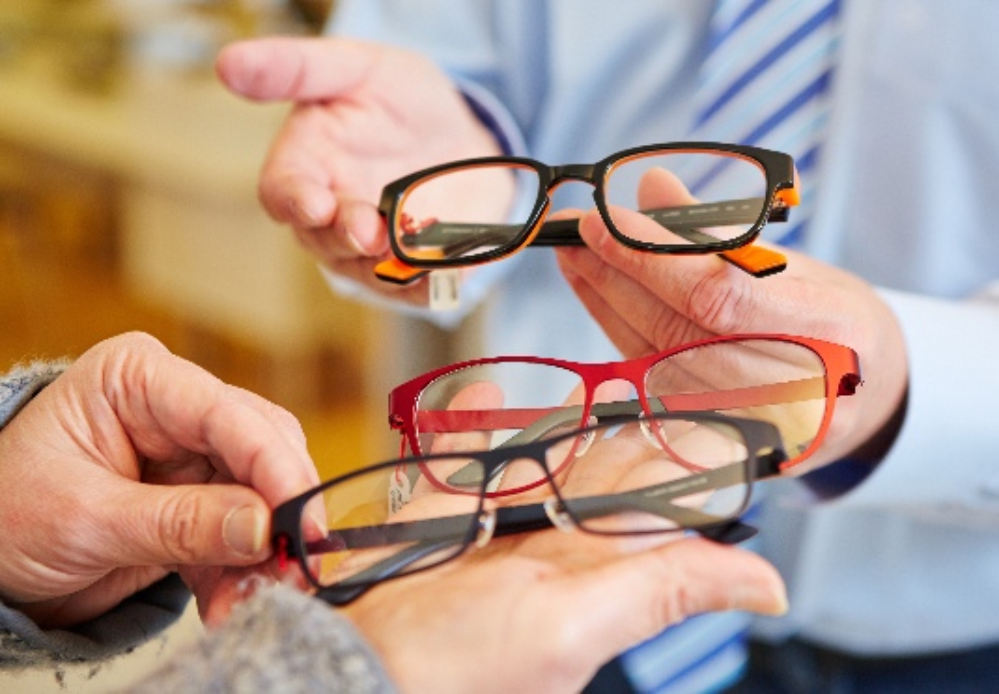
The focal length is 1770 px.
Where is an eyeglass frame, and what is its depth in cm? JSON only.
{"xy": [529, 513], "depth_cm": 47.0}
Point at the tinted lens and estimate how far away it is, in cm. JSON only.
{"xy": [658, 476], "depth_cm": 47.1}
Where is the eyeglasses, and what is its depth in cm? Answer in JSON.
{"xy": [572, 495], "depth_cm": 46.7}
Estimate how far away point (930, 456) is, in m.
0.649
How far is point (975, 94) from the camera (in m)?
0.702
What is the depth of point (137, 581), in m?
0.526
